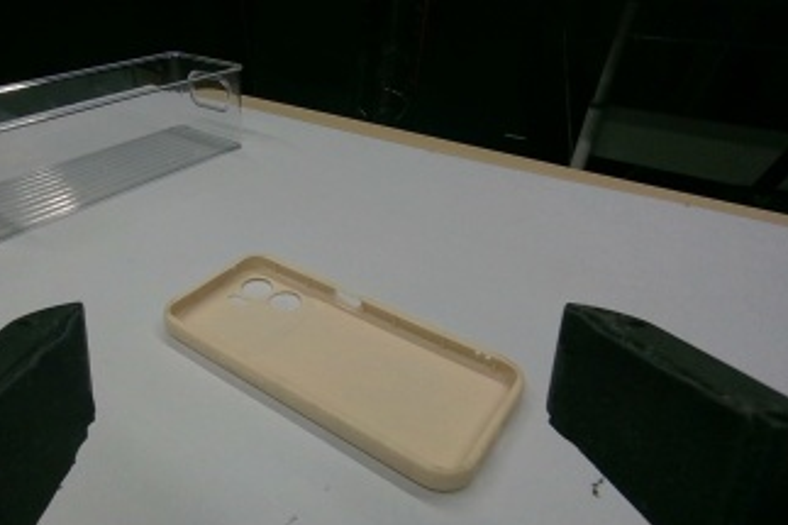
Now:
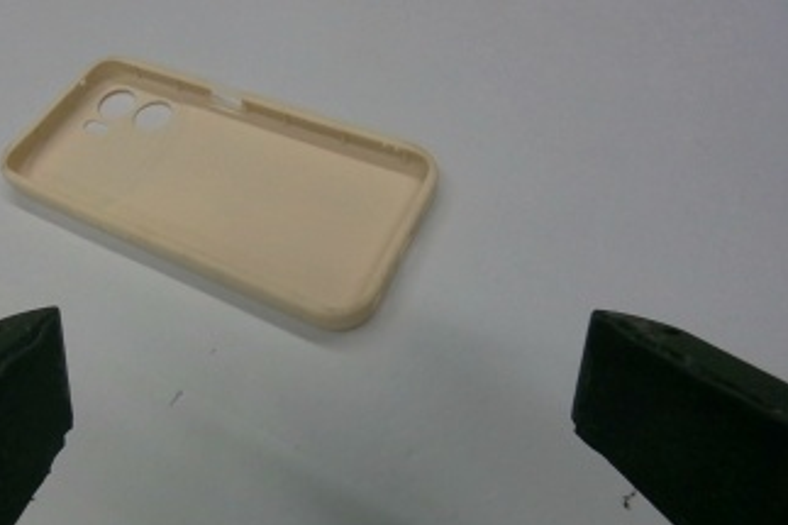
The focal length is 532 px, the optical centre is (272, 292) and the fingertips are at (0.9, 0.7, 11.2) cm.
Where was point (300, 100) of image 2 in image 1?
[406, 311]
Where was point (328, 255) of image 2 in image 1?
[431, 427]
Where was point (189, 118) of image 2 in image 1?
[314, 307]
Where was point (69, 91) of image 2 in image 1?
[224, 271]
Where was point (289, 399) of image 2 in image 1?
out of view
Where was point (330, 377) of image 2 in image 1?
out of view
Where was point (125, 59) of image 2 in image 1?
[270, 257]
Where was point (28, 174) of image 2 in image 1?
[183, 322]
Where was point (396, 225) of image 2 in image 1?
[491, 414]
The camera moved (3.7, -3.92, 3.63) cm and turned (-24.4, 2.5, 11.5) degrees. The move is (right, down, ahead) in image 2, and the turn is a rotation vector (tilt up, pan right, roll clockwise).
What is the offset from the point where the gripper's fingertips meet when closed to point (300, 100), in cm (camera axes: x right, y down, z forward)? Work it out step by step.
Same point in image 1: (406, 311)
Lens distortion: small
Without the rotation = (406, 311) rotated by (24.4, -2.5, -11.5) degrees = (369, 48)
Shift in x = 369 − 300 = 69 px
Pixels from centre = 369 − 272 = 97 px
Depth = (focal length × move right − pixels from centre × move ahead) ÷ shift = (532 × 3.7 − 97 × 3.63) ÷ 69 = (1968.4 − 352.11) ÷ 69 = 1616.29 ÷ 69 = 23.4 cm
Right of the camera = (x − centre x) × depth ÷ focal length = (300 − 272) × 23.4 ÷ 532 = 1.2 cm
Down from the camera = (y − centre y) × depth ÷ focal length = (100 − 292) × 23.4 ÷ 532 = -8.4 cm
Offset = (right, down, depth) − fingertips = (1.2, -8.4, 23.4) − (0.9, 0.7, 11.2) = (0.3, -9.1, 12.2) cm
Would the fingertips close on that exact spot? no
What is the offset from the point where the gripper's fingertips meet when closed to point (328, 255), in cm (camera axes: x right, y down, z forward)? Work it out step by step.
Same point in image 1: (431, 427)
Lens distortion: small
Without the rotation = (431, 427) rotated by (24.4, -2.5, -11.5) degrees = (406, 166)
Shift in y = 166 − 255 = -89 px
Pixels from centre = 166 − 292 = -126 px
Depth = (focal length × move down − pixels from centre × move ahead) ÷ shift = (532 × (-3.92) − (-126) × 3.63) ÷ (-89) = (-2085.44 − (-457.38)) ÷ (-89) = -1628.06 ÷ (-89) = 18.3 cm
Right of the camera = (x − centre x) × depth ÷ focal length = (328 − 272) × 18.3 ÷ 532 = 1.9 cm
Down from the camera = (y − centre y) × depth ÷ focal length = (255 − 292) × 18.3 ÷ 532 = -1.3 cm
Offset = (right, down, depth) − fingertips = (1.9, -1.3, 18.3) − (0.9, 0.7, 11.2) = (1.0, -2.0, 7.1) cm
Would the fingertips close on that exact spot? no
